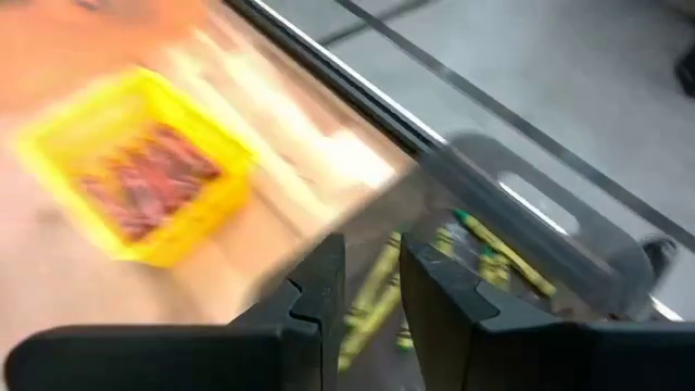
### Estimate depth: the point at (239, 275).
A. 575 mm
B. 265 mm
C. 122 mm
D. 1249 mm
B

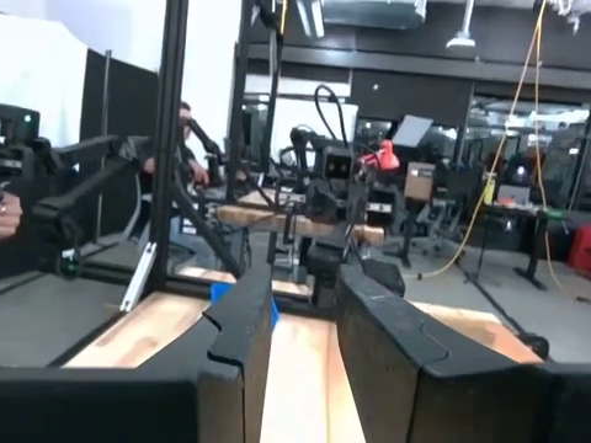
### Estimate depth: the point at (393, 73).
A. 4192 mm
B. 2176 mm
A

